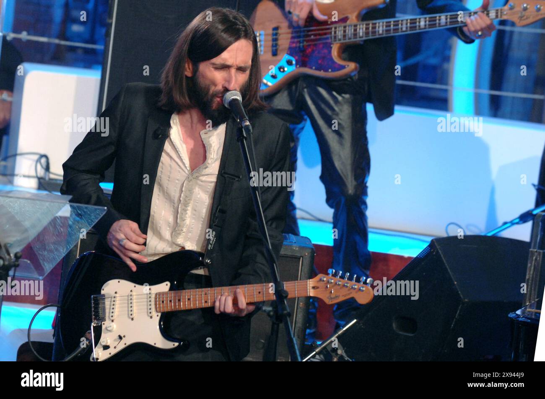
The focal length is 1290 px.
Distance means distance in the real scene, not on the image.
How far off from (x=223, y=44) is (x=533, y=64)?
6951 millimetres

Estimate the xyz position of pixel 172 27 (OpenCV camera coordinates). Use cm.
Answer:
(-68, -117, 877)

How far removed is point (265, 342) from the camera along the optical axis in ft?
19.5

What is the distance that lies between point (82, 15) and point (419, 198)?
3186 mm

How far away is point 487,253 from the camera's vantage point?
5.50m

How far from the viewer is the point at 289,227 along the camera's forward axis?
26.5ft

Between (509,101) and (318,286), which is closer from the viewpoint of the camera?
(318,286)

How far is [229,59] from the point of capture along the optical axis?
5418mm

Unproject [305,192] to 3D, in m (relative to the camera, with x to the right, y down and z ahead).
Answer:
(0.27, -0.06, 10.63)

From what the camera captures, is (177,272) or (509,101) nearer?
(177,272)

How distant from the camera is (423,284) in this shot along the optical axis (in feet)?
17.7

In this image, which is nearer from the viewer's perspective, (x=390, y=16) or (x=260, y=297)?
(x=260, y=297)

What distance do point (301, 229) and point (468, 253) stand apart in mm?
4320

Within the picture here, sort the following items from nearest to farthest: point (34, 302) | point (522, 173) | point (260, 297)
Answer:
point (260, 297)
point (34, 302)
point (522, 173)

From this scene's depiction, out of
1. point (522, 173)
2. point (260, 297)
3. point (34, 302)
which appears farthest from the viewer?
point (522, 173)

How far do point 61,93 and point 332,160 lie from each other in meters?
2.86

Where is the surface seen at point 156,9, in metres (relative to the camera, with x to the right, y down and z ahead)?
(-0.79, -1.29, 8.74)

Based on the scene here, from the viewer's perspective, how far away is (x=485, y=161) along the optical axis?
34.9 ft

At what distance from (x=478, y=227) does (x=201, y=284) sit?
558 cm

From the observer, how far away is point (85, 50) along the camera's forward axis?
430 inches

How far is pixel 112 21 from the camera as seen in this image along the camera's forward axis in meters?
8.73

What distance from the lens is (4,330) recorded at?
710 cm

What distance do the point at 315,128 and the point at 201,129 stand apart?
2.33 meters
